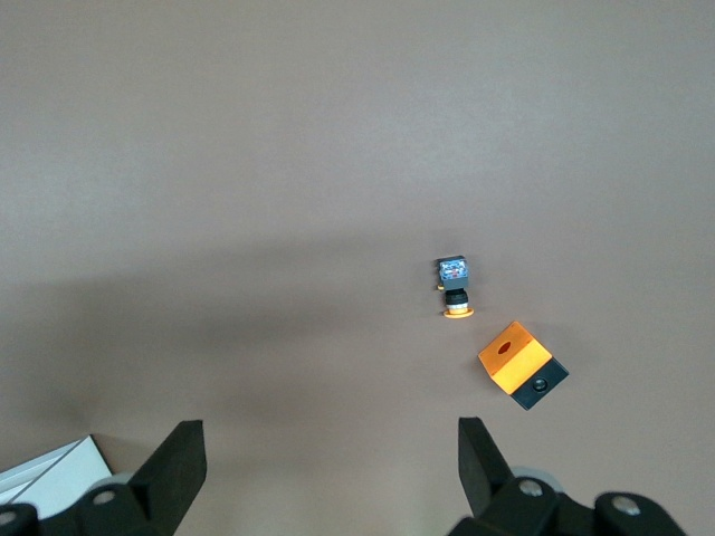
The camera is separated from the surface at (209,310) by 60cm.
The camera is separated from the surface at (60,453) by 62cm.
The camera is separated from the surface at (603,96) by 52cm.
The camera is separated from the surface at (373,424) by 62cm.
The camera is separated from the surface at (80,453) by 62cm.
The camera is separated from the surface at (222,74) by 54cm.
